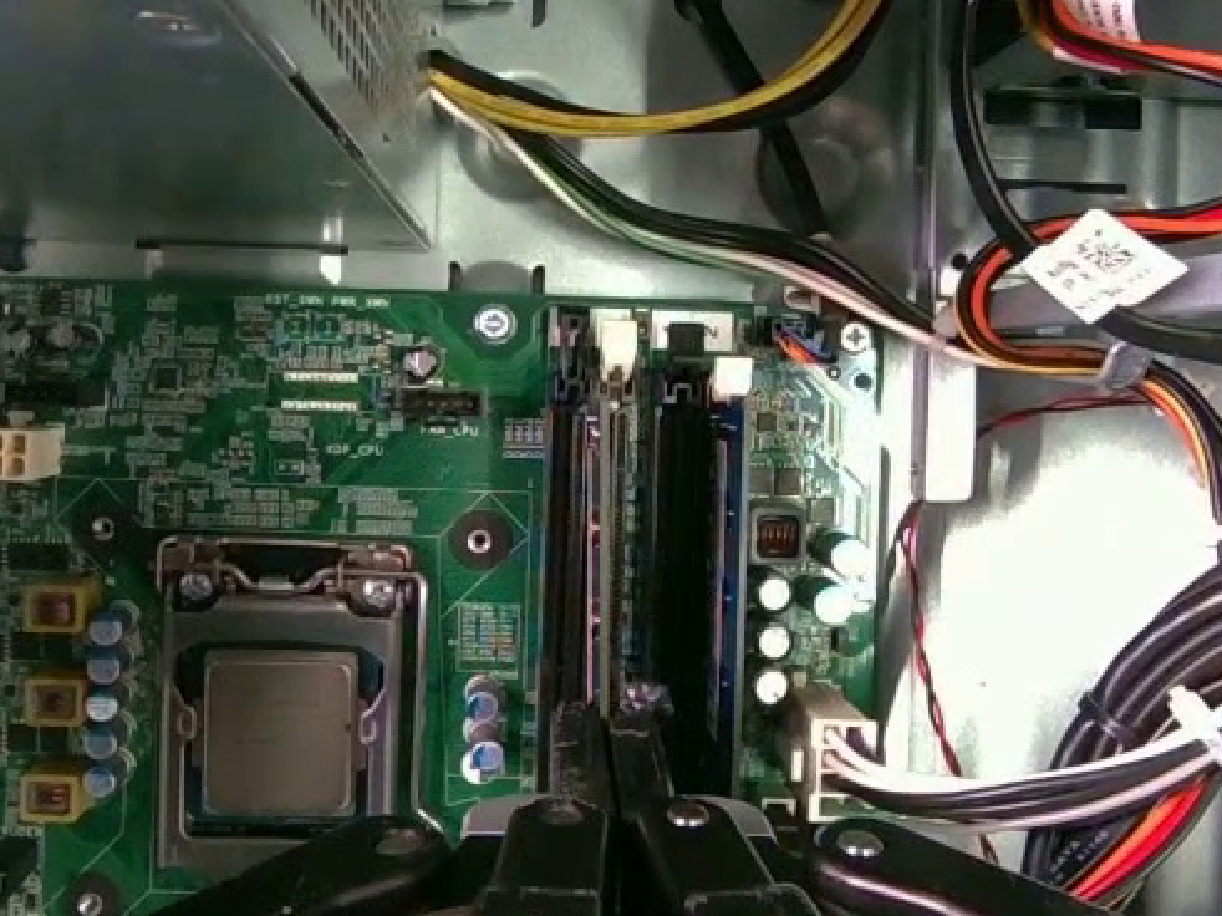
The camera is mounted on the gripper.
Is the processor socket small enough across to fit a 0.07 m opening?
Yes
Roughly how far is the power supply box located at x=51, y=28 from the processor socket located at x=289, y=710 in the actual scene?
~0.152 m
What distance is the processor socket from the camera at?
~0.191 m
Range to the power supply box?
~0.071 m
